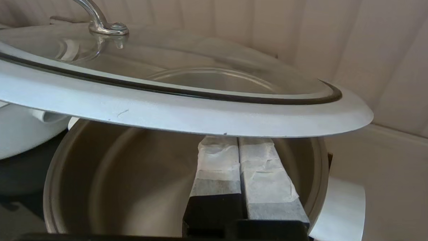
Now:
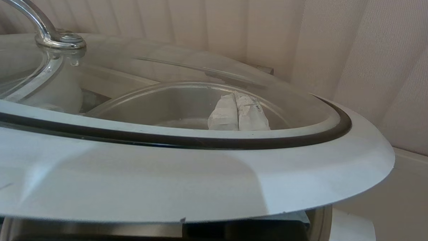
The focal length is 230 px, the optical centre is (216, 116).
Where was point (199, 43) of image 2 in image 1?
[207, 33]
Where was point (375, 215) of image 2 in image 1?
[369, 187]
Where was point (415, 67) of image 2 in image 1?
[407, 51]
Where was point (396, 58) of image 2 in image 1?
[390, 43]
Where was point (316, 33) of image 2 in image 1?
[317, 21]
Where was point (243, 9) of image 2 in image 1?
out of view
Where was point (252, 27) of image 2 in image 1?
[258, 16]
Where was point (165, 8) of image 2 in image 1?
[175, 0]
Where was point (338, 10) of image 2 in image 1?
[337, 0]
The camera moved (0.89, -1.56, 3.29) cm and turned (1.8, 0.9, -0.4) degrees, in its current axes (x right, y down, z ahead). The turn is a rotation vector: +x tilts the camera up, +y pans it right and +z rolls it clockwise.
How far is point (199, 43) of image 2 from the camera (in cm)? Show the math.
In image 1: (207, 33)
Lens distortion: small
With the camera's turn undone = (207, 33) rotated by (-1.8, -0.9, 0.4) degrees = (204, 41)
Disparity in x = 204 - 199 = 5 px, too small to triangulate
Estimated depth ≈ 42.9 cm
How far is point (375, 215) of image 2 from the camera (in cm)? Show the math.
In image 1: (369, 187)
Lens distortion: small
With the camera's turn undone = (369, 187) rotated by (-1.8, -0.9, 0.4) degrees = (365, 195)
Disparity in y = 195 - 215 = -20 px
Pixels from centre = 195 - 116 = 79 px
Depth = (focal length * move down - pixels from centre * move ahead) / disparity = (230 * (-1.56) - 79 * 3.29) / (-20) = (-358.8 - 259.91) / (-20) = -618.71 / (-20) = 30.9 cm
